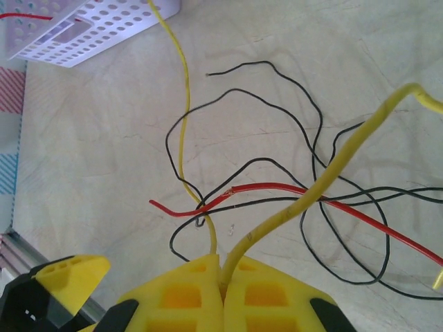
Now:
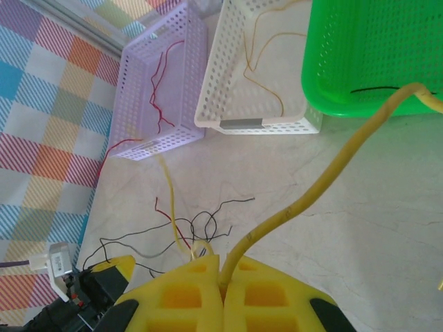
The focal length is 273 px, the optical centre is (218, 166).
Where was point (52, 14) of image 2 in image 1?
out of view
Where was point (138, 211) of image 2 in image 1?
[79, 153]
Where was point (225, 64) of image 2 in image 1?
out of view
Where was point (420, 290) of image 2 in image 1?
out of view
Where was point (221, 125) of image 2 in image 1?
out of view
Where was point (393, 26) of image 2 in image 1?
out of view
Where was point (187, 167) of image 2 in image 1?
[152, 75]
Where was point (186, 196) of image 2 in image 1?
[153, 130]
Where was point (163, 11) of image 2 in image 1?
out of view
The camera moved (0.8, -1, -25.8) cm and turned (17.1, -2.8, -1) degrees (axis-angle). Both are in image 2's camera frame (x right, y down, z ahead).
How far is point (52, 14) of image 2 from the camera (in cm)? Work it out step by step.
Match in image 1: out of view, so can't triangulate
Depth ~ 76.3 cm
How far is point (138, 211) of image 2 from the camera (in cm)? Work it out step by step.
Match in image 1: (79, 153)
Lens distortion: small
With the camera's turn undone = (79, 153) rotated by (-17.1, 2.8, 1) degrees = (91, 233)
Parallax in x = 91 - 138 = -47 px
Pixels from centre = 91 - 218 = -127 px
Depth = (focal length * move right - pixels from centre * move ahead) / parallax = (273 * 0.8 - (-127) * (-25.8)) / (-47) = (218.4 - 3276.6) / (-47) = -3058.2 / (-47) = 65.1 cm
